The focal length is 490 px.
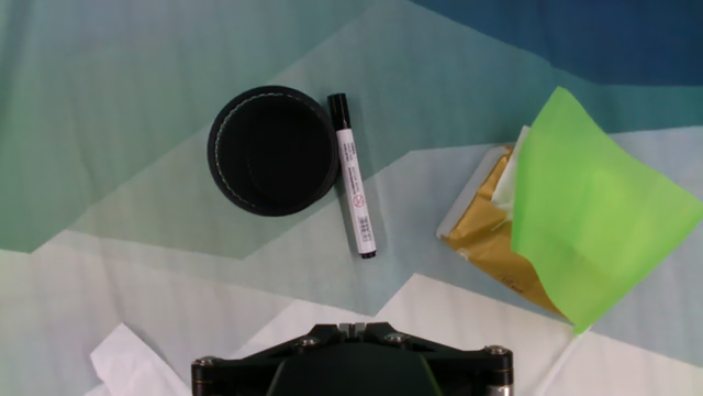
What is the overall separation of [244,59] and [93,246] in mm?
211

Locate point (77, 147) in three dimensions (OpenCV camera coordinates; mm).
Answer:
(-244, -50, 436)

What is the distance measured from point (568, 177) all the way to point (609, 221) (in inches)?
1.86

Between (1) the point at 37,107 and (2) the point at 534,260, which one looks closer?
(2) the point at 534,260

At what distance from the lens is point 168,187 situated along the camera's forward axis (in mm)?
437

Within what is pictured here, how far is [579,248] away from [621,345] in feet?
0.429

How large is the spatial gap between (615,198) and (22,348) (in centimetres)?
51.9

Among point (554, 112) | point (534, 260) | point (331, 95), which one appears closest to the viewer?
point (534, 260)

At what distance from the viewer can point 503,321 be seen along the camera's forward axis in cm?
44.0

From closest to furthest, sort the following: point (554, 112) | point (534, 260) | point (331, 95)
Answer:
point (534, 260), point (554, 112), point (331, 95)

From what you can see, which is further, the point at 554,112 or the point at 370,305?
the point at 370,305

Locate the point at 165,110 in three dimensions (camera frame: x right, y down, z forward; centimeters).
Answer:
(-16.7, -8.2, 43.5)

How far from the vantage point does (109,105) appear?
435 mm

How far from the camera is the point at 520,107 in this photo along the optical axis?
43.4cm

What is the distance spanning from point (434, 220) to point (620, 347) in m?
0.199

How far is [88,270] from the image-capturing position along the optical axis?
440 mm

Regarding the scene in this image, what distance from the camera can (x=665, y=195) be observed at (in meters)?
0.390

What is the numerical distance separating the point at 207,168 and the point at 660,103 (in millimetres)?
401

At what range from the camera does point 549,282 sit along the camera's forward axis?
0.357m

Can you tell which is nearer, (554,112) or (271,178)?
(554,112)

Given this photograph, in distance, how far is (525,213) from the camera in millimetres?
356

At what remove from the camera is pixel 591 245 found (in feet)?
1.242

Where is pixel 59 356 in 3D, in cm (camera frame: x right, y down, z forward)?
(-26.4, 13.5, 44.3)
